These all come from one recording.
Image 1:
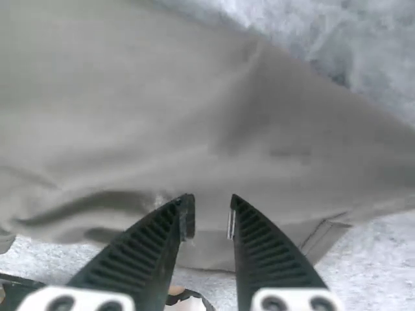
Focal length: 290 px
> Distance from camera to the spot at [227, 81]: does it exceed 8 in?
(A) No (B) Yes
(A) No
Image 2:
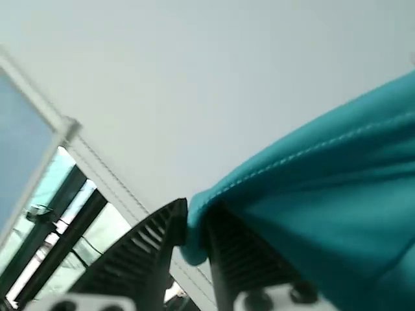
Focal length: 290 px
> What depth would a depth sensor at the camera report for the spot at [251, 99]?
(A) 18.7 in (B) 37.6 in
(A) 18.7 in
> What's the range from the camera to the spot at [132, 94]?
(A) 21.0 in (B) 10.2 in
(A) 21.0 in
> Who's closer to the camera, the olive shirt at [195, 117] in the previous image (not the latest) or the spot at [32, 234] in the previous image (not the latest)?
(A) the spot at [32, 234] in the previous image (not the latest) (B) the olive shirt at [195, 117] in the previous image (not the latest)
(B) the olive shirt at [195, 117] in the previous image (not the latest)
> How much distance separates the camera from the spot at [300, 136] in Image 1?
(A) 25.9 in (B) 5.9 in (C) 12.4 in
(B) 5.9 in
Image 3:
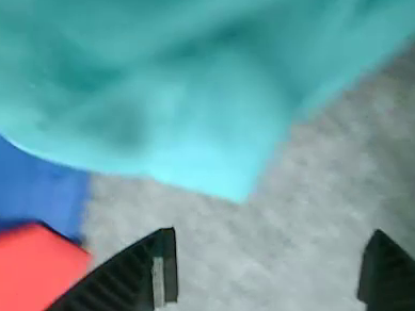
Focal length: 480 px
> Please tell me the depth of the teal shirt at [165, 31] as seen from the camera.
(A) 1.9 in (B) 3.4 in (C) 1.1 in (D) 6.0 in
(D) 6.0 in
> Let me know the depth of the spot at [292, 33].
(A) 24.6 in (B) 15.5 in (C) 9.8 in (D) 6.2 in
(D) 6.2 in
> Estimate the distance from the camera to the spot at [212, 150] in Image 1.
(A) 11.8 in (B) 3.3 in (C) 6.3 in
(C) 6.3 in
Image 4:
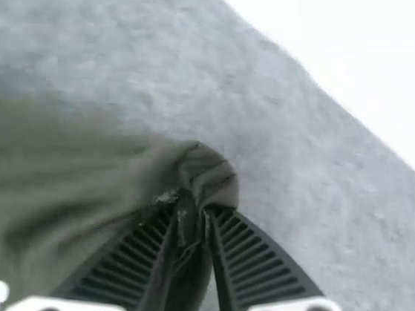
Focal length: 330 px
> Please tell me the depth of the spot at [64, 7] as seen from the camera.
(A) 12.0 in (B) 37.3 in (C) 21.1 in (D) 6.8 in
(D) 6.8 in
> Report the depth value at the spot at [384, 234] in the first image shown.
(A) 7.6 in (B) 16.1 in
(A) 7.6 in
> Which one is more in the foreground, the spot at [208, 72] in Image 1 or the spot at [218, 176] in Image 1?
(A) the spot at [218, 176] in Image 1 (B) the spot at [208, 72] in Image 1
(B) the spot at [208, 72] in Image 1
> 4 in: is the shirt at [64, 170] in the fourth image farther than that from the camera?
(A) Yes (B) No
(A) Yes
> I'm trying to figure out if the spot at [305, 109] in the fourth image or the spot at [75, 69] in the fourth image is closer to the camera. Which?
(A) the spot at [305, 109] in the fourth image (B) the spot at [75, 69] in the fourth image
(B) the spot at [75, 69] in the fourth image
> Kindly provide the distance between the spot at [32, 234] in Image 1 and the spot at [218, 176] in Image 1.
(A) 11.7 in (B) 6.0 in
(B) 6.0 in
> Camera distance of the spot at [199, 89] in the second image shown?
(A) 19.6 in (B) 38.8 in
(A) 19.6 in
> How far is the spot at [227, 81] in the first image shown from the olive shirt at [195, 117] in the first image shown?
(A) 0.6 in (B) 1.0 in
(B) 1.0 in
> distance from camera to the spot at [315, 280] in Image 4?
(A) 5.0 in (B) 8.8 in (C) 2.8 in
(B) 8.8 in
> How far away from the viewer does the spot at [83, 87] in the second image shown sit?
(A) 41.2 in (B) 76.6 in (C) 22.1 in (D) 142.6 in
(C) 22.1 in
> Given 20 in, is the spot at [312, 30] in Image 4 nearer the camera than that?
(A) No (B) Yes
(B) Yes
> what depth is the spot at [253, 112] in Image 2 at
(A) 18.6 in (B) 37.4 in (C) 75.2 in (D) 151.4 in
(A) 18.6 in
